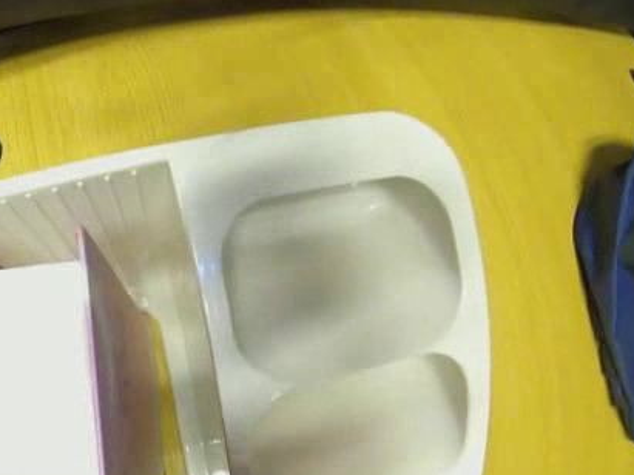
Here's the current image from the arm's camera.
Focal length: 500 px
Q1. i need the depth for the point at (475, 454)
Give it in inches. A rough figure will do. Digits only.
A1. 7

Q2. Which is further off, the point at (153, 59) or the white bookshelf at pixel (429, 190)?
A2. point at (153, 59)

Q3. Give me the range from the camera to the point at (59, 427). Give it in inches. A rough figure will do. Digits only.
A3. 3

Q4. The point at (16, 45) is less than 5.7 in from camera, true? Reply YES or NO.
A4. NO

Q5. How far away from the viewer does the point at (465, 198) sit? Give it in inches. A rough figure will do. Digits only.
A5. 7

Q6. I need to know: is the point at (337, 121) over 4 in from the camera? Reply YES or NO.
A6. YES

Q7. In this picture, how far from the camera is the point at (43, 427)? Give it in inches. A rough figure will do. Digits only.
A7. 3

